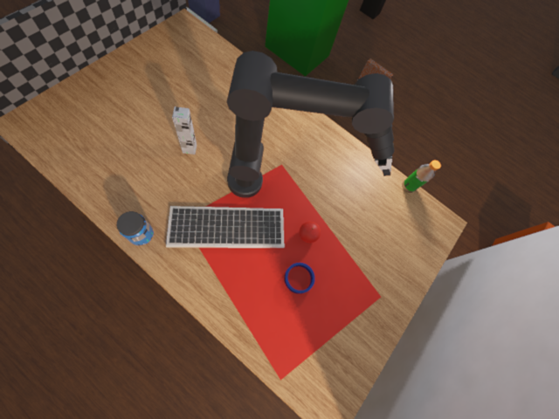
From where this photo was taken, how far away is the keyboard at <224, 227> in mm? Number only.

935

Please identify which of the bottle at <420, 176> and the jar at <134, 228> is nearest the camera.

jar

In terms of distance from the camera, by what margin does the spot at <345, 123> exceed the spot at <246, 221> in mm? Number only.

1098

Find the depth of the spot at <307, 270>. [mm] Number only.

938

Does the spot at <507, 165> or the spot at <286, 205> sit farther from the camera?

spot at <507, 165>

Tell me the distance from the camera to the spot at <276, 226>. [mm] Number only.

959

